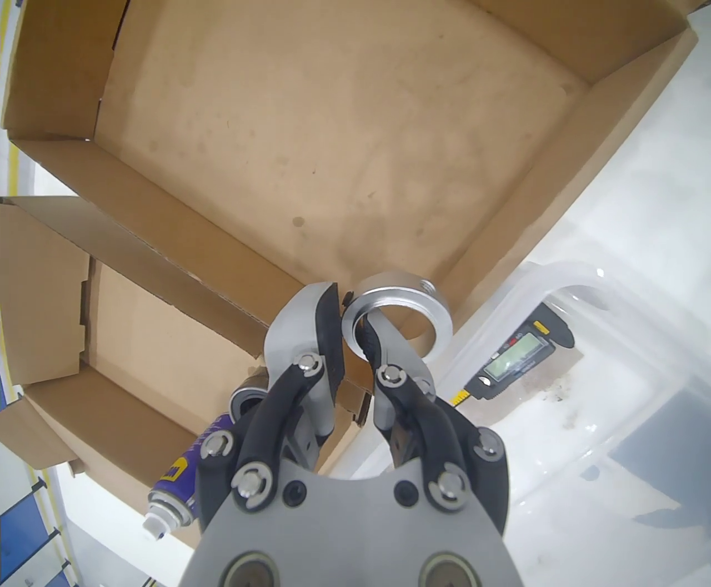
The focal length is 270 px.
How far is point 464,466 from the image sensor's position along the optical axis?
64 millimetres

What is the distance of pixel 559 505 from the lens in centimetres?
23.0

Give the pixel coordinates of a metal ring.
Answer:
(398, 283)

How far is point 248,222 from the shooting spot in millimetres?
205

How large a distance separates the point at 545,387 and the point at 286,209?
238mm

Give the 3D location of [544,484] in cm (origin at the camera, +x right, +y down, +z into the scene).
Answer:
(17.6, 16.4, 22.7)

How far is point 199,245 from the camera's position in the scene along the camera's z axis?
18.1 centimetres

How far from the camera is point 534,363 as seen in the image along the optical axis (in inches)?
6.99

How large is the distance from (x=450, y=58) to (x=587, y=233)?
0.14 m

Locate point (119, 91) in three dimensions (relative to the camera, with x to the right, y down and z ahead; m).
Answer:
(-0.181, -0.167, 0.190)

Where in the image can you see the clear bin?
[560, 278]

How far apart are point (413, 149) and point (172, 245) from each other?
165mm

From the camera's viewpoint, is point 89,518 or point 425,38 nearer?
point 425,38

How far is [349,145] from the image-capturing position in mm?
172

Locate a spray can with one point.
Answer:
[177, 478]

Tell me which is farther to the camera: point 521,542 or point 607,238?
point 521,542

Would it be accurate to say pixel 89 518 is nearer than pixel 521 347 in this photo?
No

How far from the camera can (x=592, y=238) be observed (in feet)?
0.52

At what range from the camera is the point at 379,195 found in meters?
0.18

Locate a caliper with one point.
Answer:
[517, 357]

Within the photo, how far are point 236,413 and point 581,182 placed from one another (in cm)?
22.2
